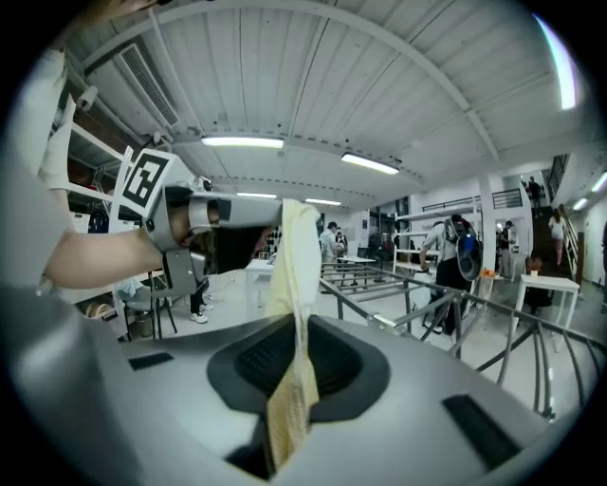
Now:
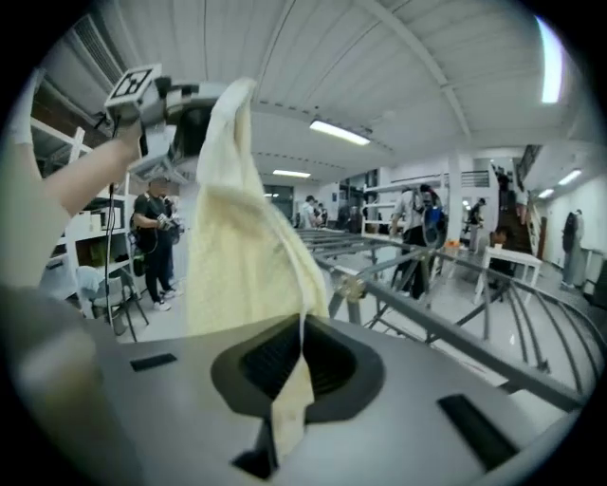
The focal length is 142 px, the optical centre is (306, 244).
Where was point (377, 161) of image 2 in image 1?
[407, 189]
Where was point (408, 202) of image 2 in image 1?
[441, 234]
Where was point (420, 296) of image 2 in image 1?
[452, 335]
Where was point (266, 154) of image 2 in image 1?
[300, 183]
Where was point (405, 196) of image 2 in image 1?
[437, 229]
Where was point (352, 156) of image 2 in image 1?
[382, 184]
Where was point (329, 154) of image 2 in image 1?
[359, 183]
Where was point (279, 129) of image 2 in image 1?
[312, 161]
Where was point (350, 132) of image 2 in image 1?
[380, 163]
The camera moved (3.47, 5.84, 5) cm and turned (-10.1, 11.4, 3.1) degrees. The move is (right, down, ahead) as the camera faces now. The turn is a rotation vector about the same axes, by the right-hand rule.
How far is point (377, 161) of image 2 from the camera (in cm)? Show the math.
Match in image 1: (407, 189)
Lens distortion: too large to triangulate
Depth by eye ≈ 360.5 cm
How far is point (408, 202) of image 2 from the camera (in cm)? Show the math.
Match in image 1: (441, 234)
Lens distortion: too large to triangulate
Depth by eye ≈ 152.6 cm
